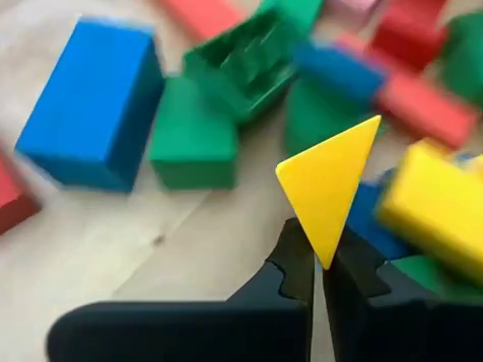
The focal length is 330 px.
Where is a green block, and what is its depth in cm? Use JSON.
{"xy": [194, 142], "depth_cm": 11.9}
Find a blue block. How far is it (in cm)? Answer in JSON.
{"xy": [84, 135], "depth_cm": 10.9}
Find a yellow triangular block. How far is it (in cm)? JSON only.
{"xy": [319, 174], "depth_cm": 8.9}
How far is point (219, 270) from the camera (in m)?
0.125
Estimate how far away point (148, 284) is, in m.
0.120
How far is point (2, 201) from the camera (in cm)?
11.1
